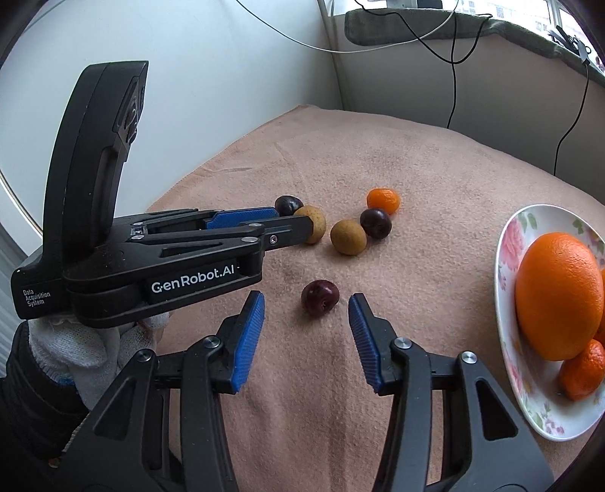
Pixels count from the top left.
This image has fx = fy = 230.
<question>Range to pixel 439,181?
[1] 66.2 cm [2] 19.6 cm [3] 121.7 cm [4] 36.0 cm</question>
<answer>[2] 19.6 cm</answer>
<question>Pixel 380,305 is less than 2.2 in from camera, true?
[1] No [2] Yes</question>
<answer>[1] No</answer>
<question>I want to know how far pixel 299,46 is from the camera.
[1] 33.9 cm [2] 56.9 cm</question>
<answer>[1] 33.9 cm</answer>
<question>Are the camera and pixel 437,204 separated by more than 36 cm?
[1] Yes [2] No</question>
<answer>[2] No</answer>
